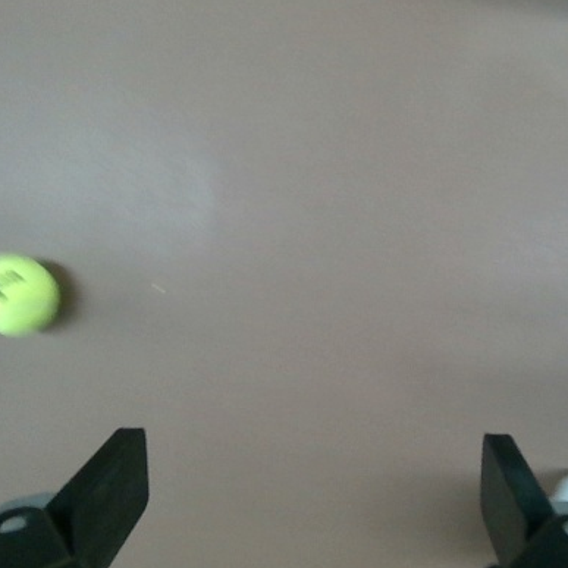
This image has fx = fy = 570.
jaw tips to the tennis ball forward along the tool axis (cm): 31
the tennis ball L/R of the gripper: left
